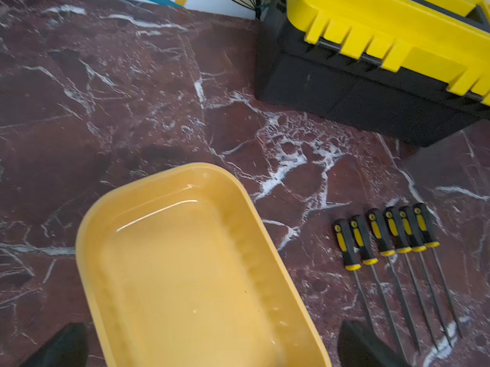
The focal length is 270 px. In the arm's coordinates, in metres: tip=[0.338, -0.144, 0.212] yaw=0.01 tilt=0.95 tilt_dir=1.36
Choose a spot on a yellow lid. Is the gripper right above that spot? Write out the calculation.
Yellow lid: pixel (443, 23)
Going straight down, the gripper lands at: (154, 325)
Gap right in the image ~ 0.258 m
Gap up in the image ~ 0.270 m
Image right, in the arm's axes = (cos(yaw), sin(yaw)) = (cos(0.01), sin(0.01)) = (1.000, 0.010)
Image up, in the arm's axes = (-sin(yaw), cos(yaw)) = (-0.010, 1.000)
Move = gap right * image right + gap up * image up = 0.258 * (1.000, 0.010) + 0.270 * (-0.010, 1.000) = (0.255, 0.273) m
Target = tip + move = (0.338, -0.144) + (0.255, 0.273) = (0.593, 0.129) m
Length of the move = sqrt(0.255**2 + 0.273**2) = 0.374 m
Lined up (within 0.02 m)? 0.374 >= 0.02, so no
